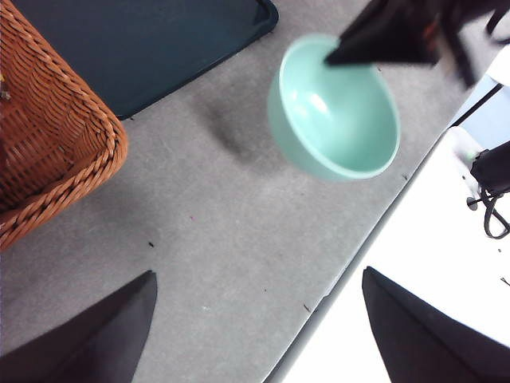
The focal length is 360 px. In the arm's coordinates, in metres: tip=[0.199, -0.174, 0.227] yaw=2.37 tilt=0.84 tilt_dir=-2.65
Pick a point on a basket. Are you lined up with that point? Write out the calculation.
Basket: pixel (49, 136)
Going straight down, the gripper lands at: (182, 326)
Offset right in the image ≈ -0.125 m
Offset up in the image ≈ 0.144 m
Image right, in the arm's axes = (cos(yaw), sin(yaw)) = (cos(2.37), sin(2.37)) = (-0.717, 0.697)
Image up, in the arm's axes = (-sin(yaw), cos(yaw)) = (-0.697, -0.717)
Move = offset right * image right + offset up * image up = -0.125 * (-0.717, 0.697) + 0.144 * (-0.697, -0.717) = (-0.011, -0.190) m
Target = tip + move = (0.199, -0.174) + (-0.011, -0.190) = (0.188, -0.364) m
Length of the move = sqrt((-0.011)^2 + (-0.190)^2) = 0.190 m
Lined up (within 0.02 m)? 0.190 >= 0.02, so no
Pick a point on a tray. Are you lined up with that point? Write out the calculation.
Tray: pixel (144, 41)
Going straight down, the gripper lands at: (182, 326)
Offset right in the image ≈ -0.065 m
Offset up in the image ≈ 0.273 m
Image right, in the arm's axes = (cos(yaw), sin(yaw)) = (cos(2.37), sin(2.37)) = (-0.717, 0.697)
Image up, in the arm's axes = (-sin(yaw), cos(yaw)) = (-0.697, -0.717)
Move = offset right * image right + offset up * image up = -0.065 * (-0.717, 0.697) + 0.273 * (-0.697, -0.717) = (-0.144, -0.241) m
Target = tip + move = (0.199, -0.174) + (-0.144, -0.241) = (0.055, -0.415) m
Length of the move = sqrt((-0.144)^2 + (-0.241)^2) = 0.281 m
Lined up (within 0.02 m)? 0.281 >= 0.02, so no
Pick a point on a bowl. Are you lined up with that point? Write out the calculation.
Bowl: pixel (334, 108)
Going straight down, the gripper lands at: (182, 326)
Offset right in the image ≈ 0.124 m
Offset up in the image ≈ 0.203 m
Image right, in the arm's axes = (cos(yaw), sin(yaw)) = (cos(2.37), sin(2.37)) = (-0.717, 0.697)
Image up, in the arm's axes = (-sin(yaw), cos(yaw)) = (-0.697, -0.717)
Move = offset right * image right + offset up * image up = 0.124 * (-0.717, 0.697) + 0.203 * (-0.697, -0.717) = (-0.230, -0.059) m
Target = tip + move = (0.199, -0.174) + (-0.230, -0.059) = (-0.031, -0.233) m
Length of the move = sqrt((-0.230)^2 + (-0.059)^2) = 0.237 m
Lined up (within 0.02 m)? 0.237 >= 0.02, so no
